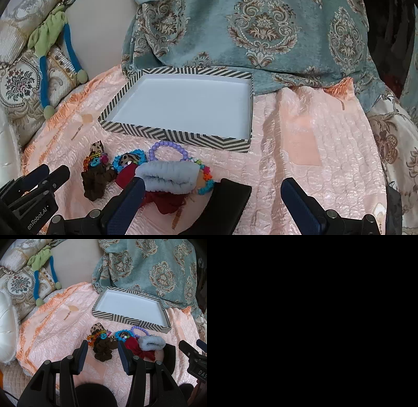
the surface at column 43, row 314 distance to camera ... 34.0 cm
camera depth of the surface at column 94, row 373 ... 17.6 cm
closer to camera (the surface at column 64, row 286 vs the brown scrunchie near column 103, row 350) ... The brown scrunchie near column 103, row 350
lens-to-surface at column 100, row 307 distance ... 35.2 cm
